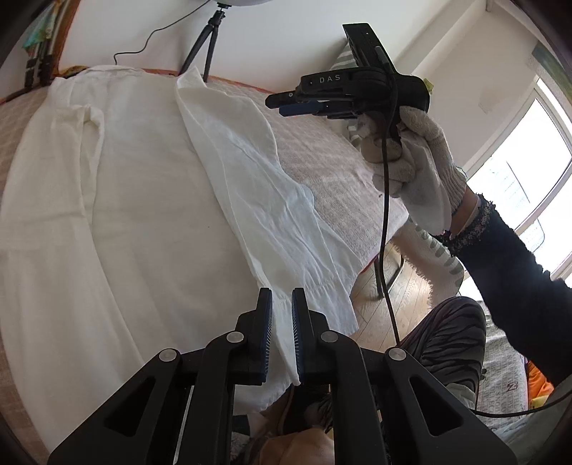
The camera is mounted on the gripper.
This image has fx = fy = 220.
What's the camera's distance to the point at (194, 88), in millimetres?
274 millimetres.
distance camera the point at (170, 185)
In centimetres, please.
18.5 centimetres.
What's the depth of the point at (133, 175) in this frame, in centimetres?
16.7 centimetres.
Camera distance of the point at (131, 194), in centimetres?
15.6 centimetres.
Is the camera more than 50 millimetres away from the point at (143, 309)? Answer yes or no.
Yes.
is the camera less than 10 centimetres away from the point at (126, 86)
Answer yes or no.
No.
